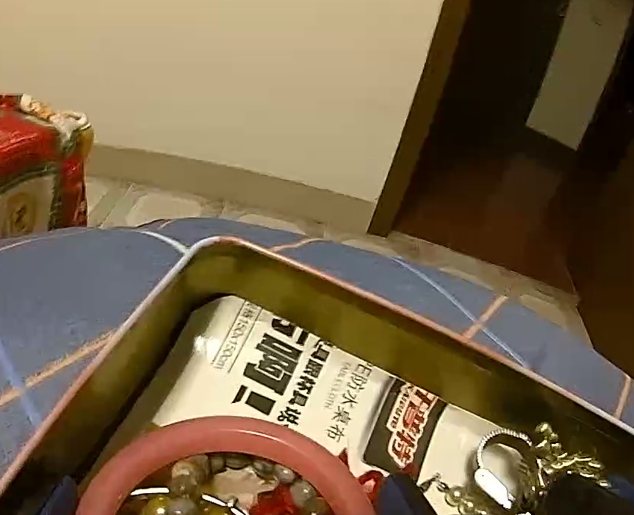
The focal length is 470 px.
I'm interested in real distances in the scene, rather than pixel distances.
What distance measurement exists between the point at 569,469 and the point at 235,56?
3.844ft

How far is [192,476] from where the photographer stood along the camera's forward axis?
11.0cm

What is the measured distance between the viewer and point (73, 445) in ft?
0.337

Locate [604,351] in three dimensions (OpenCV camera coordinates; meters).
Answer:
(0.918, 0.233, 1.247)

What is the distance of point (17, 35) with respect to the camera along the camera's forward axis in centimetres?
102.7

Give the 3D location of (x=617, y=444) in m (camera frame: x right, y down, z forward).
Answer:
(0.119, 0.061, 0.141)

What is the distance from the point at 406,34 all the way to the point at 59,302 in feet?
3.641

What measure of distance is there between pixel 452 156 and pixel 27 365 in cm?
223.1

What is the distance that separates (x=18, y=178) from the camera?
30.0 centimetres

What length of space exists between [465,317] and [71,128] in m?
0.369

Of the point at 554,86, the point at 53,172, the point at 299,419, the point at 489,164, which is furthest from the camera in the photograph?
the point at 554,86

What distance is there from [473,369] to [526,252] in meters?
1.655

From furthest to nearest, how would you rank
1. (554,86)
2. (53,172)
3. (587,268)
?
1. (554,86)
2. (587,268)
3. (53,172)

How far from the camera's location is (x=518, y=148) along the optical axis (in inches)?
107.26

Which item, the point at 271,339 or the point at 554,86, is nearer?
the point at 271,339

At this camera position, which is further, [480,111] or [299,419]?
[480,111]

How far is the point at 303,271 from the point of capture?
0.146 m

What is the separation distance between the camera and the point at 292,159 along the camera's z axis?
1298mm

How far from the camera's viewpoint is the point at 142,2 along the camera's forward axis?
1.010 meters

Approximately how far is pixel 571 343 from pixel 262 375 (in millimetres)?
179

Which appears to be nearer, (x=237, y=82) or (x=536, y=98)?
(x=237, y=82)

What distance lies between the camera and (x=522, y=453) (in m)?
0.148

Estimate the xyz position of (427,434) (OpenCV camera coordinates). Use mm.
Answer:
(42, 62, 159)
